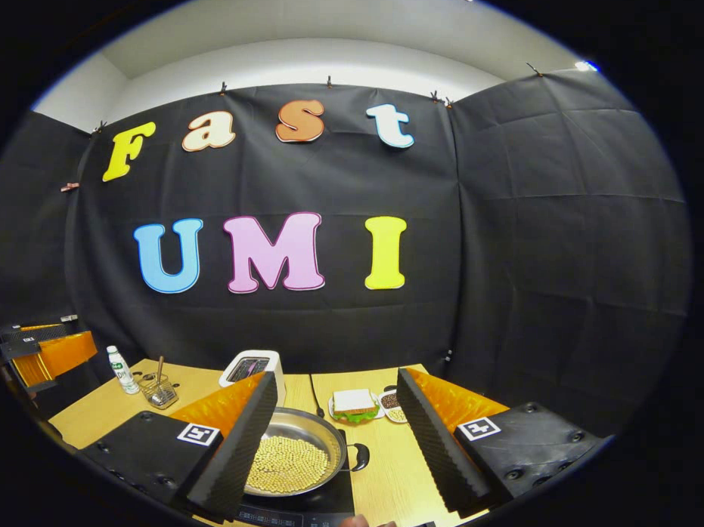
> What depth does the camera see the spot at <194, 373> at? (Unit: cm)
67.9 centimetres
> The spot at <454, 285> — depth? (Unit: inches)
39.4 inches
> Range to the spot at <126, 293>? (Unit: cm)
66.7 centimetres
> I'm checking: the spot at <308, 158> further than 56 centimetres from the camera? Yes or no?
Yes
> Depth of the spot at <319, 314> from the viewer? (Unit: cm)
89.9 centimetres
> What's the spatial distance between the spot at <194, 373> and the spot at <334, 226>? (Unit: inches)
33.0 inches
